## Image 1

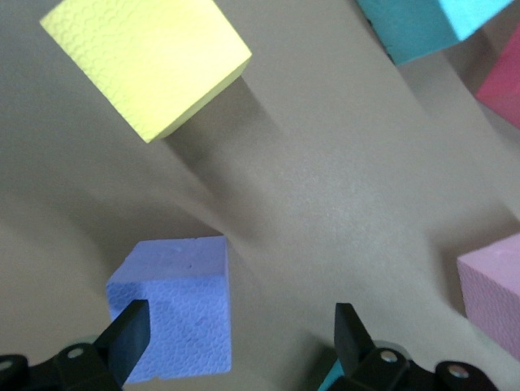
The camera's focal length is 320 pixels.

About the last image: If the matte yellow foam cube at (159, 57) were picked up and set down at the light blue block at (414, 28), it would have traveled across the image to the right.
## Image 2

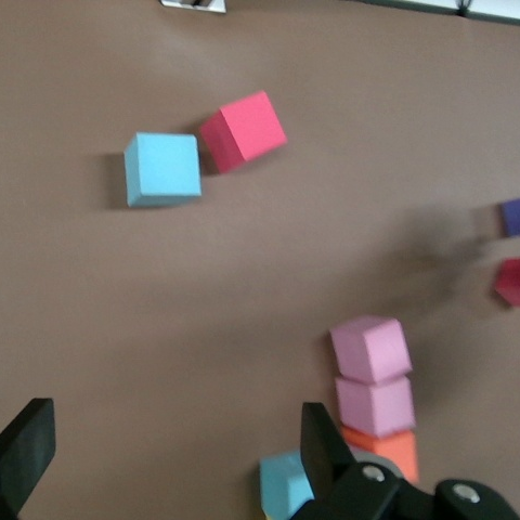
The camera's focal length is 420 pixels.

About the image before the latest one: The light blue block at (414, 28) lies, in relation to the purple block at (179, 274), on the right side of it in the image.
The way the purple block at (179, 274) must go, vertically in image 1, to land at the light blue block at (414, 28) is up.
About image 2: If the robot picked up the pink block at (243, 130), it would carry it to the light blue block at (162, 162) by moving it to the left in the frame.
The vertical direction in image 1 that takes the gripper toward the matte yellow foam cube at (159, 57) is up.
